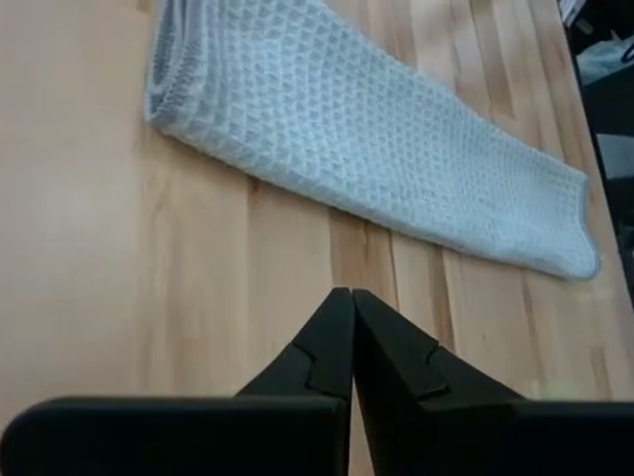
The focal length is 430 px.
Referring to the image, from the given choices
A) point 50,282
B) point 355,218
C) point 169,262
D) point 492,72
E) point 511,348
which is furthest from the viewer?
point 492,72

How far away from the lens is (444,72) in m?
0.313

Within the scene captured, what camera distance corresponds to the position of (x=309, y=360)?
6.9 centimetres

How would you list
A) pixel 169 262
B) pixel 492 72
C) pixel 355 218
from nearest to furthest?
1. pixel 169 262
2. pixel 355 218
3. pixel 492 72

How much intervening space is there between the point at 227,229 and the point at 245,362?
52 millimetres

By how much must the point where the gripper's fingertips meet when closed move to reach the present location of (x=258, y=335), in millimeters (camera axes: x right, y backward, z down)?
(-32, -55, 17)

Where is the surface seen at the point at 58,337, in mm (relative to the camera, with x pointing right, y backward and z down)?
(-76, -124, 29)

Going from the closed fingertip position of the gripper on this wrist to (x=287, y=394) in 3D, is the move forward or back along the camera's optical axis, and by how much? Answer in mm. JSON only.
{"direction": "back", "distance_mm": 51}

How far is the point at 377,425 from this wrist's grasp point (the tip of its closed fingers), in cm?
3.3

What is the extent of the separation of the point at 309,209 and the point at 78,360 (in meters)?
0.112

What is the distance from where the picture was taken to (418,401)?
58 millimetres

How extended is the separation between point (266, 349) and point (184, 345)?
3.3 centimetres

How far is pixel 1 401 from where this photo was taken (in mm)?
112

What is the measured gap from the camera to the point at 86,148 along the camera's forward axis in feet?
0.474

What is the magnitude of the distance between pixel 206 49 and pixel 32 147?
0.229 ft

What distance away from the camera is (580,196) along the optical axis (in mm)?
361

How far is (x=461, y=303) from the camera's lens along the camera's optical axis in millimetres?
252

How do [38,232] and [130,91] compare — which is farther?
[130,91]

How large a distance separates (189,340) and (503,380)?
198mm

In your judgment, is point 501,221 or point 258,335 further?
point 501,221

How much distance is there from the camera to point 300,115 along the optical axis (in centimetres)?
19.3

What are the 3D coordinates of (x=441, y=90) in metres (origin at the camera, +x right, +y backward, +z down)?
(0.077, -0.265, -0.091)

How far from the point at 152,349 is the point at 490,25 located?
40.6cm

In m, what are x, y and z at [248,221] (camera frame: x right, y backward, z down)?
(-0.028, -0.177, -0.007)

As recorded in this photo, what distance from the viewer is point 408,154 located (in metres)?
0.239

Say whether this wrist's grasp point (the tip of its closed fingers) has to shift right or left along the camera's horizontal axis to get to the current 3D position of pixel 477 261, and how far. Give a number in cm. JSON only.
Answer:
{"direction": "right", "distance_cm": 9.3}

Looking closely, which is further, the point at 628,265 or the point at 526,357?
the point at 628,265
